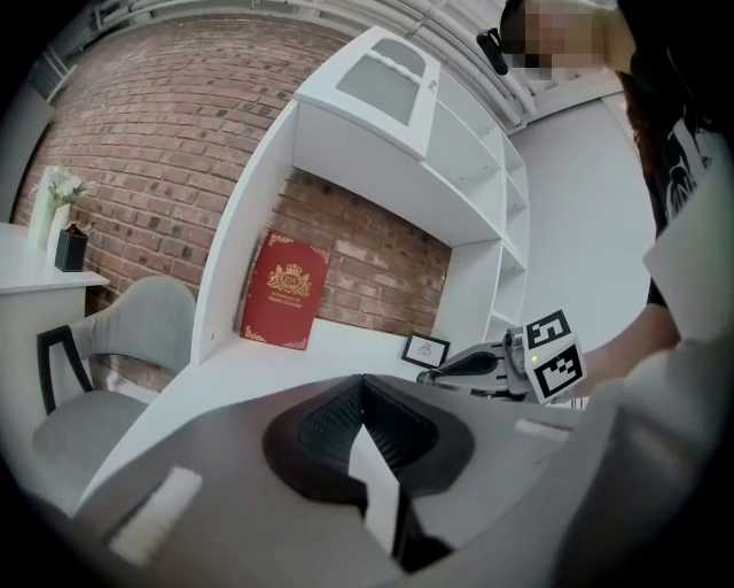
### Need depth of the spot at (257,203) from the camera.
Approx. 29.9 centimetres

### Based on this photo, what's the distance between the spot at (354,351) and the spot at (453,142)?
Approx. 84.2 centimetres

### Tell me if the spot at (388,268) is farther away than the spot at (354,351). Answer yes or no.
Yes

